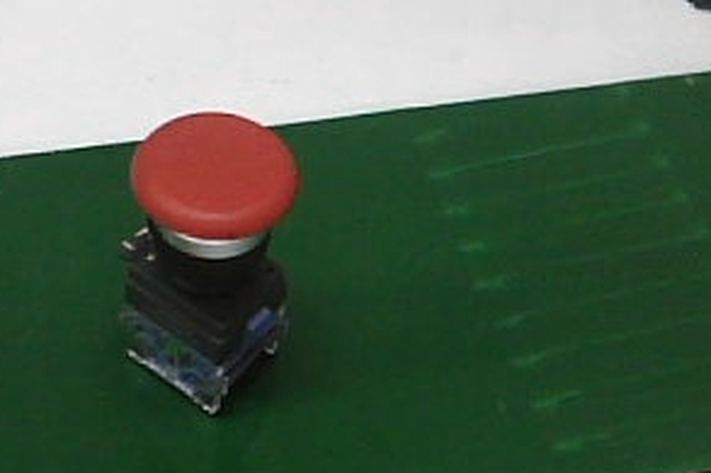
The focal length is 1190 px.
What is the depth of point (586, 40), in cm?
53.3
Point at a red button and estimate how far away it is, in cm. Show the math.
Location: (217, 178)
Edge pixels: (132, 175), (297, 175)
Apparent span = 297 - 132 = 165 px
Actual span ≈ 3.7 cm
Depth = focal length · actual span / apparent span = 1190 · 3.7 / 165 = 26.7 cm
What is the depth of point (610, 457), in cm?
32.5
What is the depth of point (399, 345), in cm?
34.2
